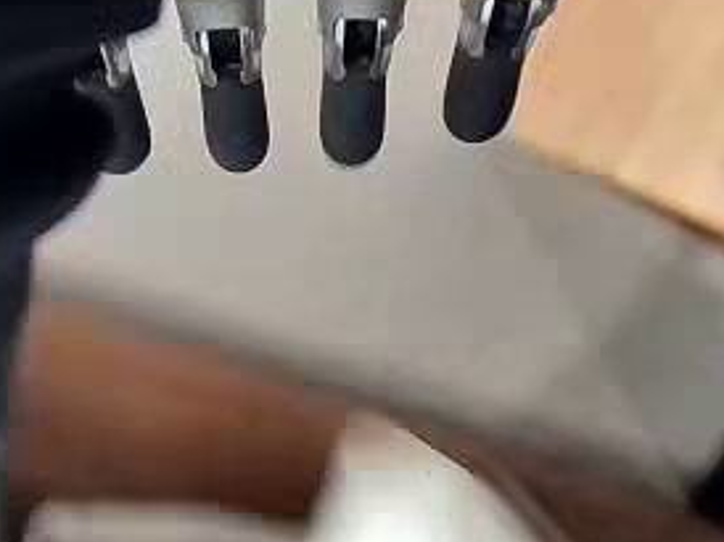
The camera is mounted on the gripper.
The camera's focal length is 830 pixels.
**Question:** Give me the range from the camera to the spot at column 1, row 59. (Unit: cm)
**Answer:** 6.2 cm

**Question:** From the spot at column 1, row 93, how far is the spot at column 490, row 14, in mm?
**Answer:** 110 mm

